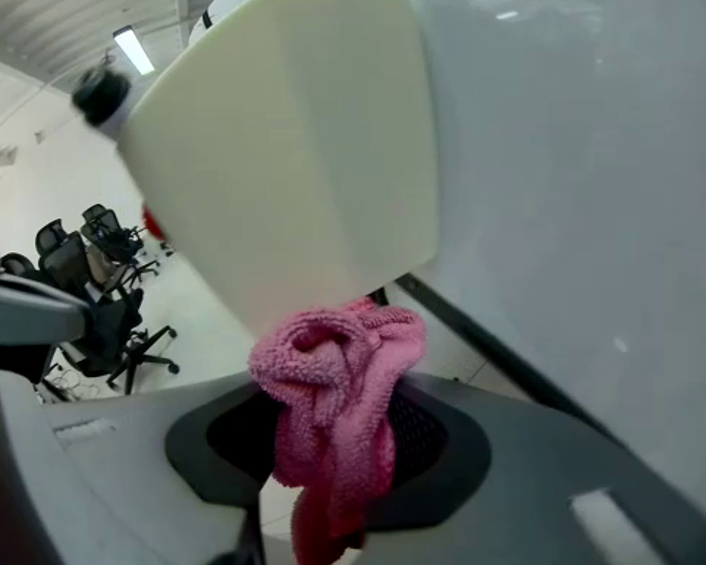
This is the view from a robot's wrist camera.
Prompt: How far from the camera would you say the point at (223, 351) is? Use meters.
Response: Around 1.173 m.

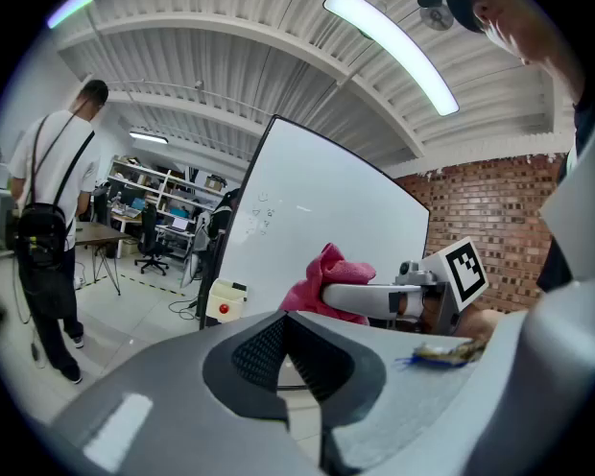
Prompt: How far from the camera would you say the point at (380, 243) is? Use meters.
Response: Around 0.683 m.

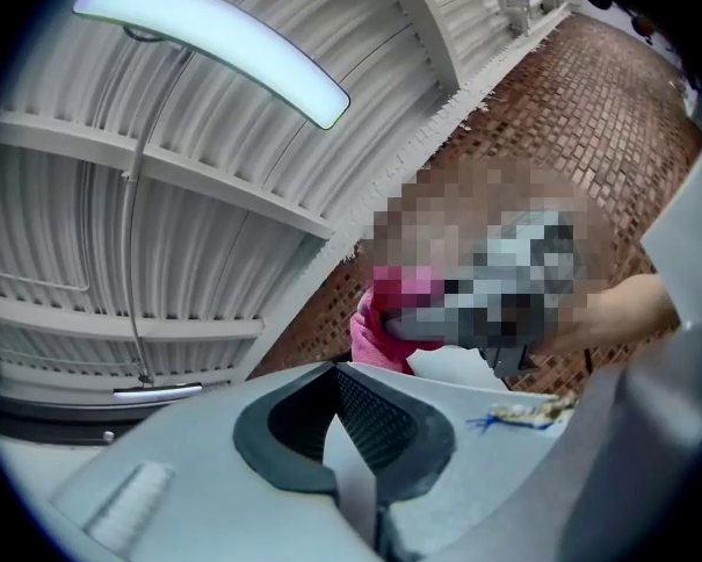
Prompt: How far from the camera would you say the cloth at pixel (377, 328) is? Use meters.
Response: Around 0.133 m.

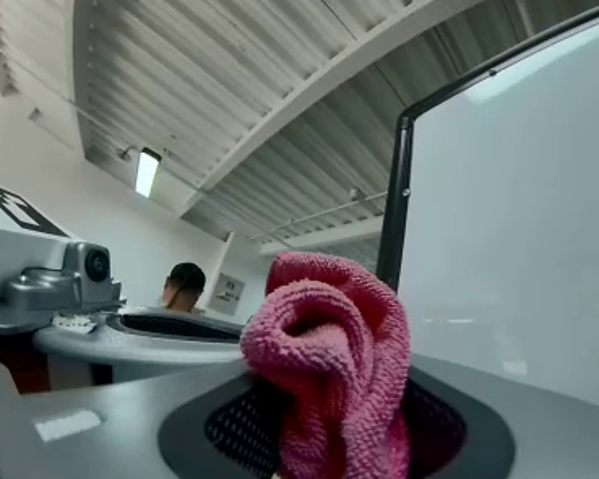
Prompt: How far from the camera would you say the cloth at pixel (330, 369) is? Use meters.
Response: Around 0.064 m.

